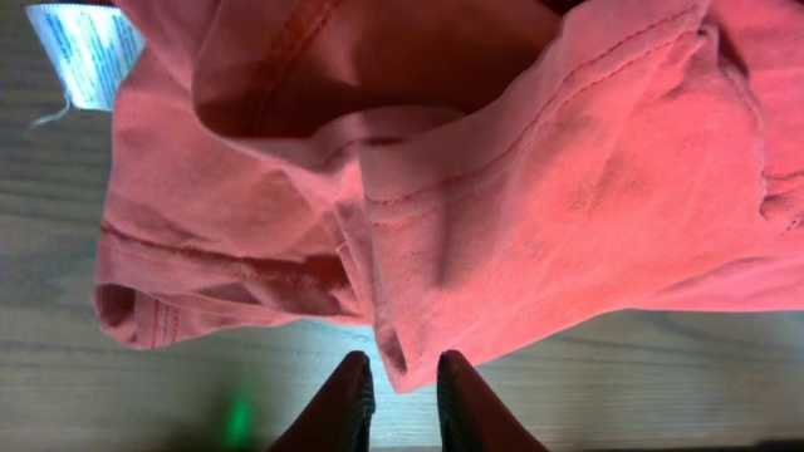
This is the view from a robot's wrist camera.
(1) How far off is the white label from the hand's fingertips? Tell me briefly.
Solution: The white label lies roughly 128 millimetres from the fingertips.
